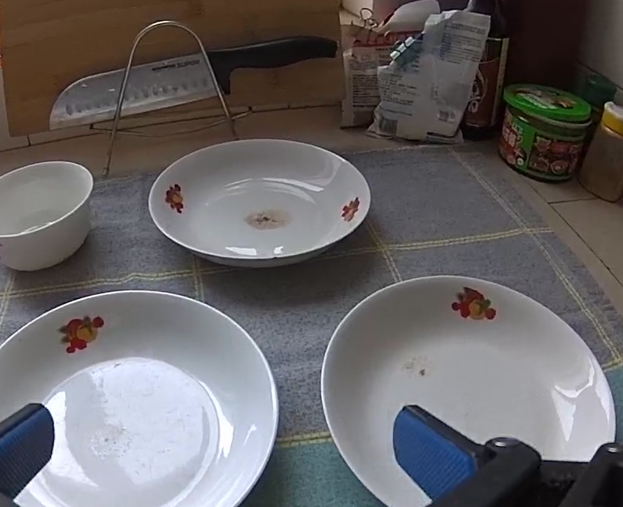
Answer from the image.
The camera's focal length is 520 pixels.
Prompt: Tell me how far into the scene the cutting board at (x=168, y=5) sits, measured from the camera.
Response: approximately 46.1cm

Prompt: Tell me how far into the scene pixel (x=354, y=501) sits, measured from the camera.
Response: approximately 25.2cm

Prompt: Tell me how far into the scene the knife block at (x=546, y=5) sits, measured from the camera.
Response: approximately 51.4cm

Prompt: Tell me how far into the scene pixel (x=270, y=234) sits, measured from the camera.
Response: approximately 41.9cm

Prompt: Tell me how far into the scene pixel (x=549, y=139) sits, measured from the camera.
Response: approximately 49.9cm

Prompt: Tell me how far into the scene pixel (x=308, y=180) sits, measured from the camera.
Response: approximately 47.4cm

